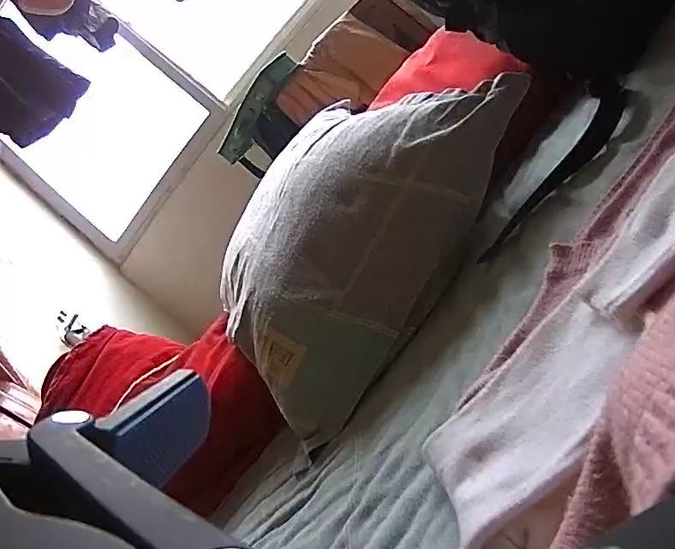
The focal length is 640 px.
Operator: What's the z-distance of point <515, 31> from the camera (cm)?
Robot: about 61.0 cm
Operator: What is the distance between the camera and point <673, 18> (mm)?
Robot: about 544 mm
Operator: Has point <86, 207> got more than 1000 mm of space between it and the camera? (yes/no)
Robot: yes
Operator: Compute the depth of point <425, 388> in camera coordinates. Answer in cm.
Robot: about 53.2 cm
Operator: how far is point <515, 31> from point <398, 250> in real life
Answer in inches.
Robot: about 10.2 in
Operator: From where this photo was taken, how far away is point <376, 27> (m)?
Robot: about 1.810 m
